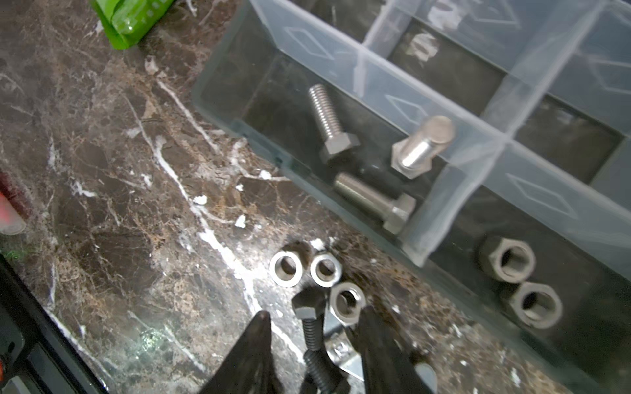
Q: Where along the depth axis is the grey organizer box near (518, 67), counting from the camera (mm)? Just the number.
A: 132
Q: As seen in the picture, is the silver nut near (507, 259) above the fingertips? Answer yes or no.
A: yes
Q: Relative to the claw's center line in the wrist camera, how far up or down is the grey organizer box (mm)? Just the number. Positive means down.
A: -92
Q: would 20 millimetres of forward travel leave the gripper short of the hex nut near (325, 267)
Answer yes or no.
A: yes
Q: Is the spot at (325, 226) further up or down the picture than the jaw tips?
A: up
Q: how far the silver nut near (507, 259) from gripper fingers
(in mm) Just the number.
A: 129
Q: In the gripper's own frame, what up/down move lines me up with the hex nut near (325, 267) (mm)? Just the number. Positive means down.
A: 30
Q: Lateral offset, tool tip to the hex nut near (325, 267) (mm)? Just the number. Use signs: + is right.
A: 9
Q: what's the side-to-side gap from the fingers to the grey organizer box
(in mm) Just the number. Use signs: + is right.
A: 122
